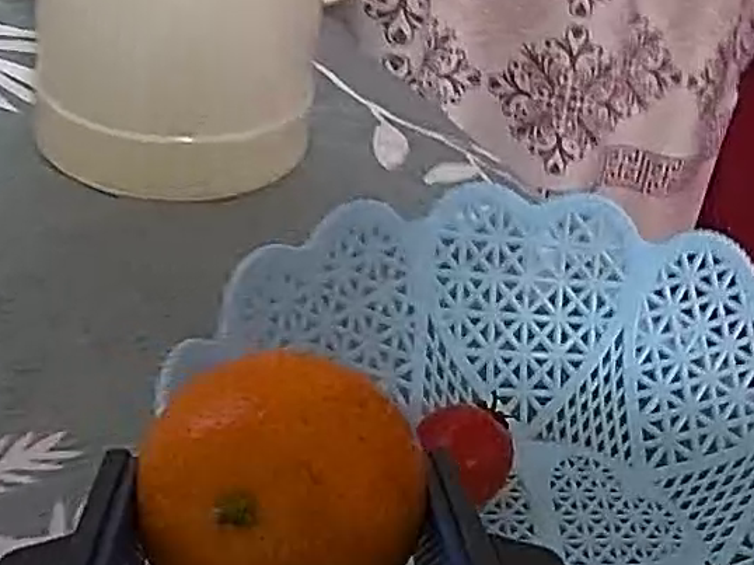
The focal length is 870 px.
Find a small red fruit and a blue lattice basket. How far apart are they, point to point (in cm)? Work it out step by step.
Small red fruit: at (473, 432), depth ≈ 22.4 cm
Blue lattice basket: at (690, 407), depth ≈ 25.0 cm
Difference in the image plane ≈ 8.0 cm
Depth difference = 25.0 − 22.4 = 2.6 cm
Straight-line distance = √(difference in the image plane² + depth difference²) = √(8.0² + 2.6²) = 8.4 cm
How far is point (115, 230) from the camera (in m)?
0.328
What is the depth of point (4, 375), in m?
0.257
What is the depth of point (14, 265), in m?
0.302
